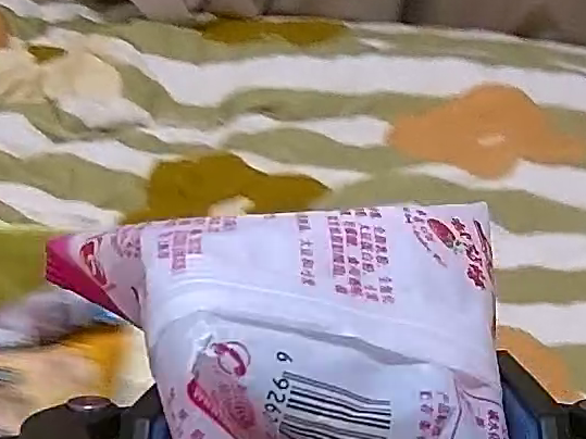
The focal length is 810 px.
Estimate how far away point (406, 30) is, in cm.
138.5
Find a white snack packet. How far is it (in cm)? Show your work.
Pixel: (327, 359)
Opposite edges: (171, 437), (501, 394)
Apparent size = √((501 - 171)² + (437 - 394)²) = 333 px
Real size ≈ 5.1 cm
Depth = focal length × real size / apparent size = 810 × 5.1 / 333 = 12.4 cm
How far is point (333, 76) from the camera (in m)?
1.174
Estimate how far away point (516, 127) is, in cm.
112.1
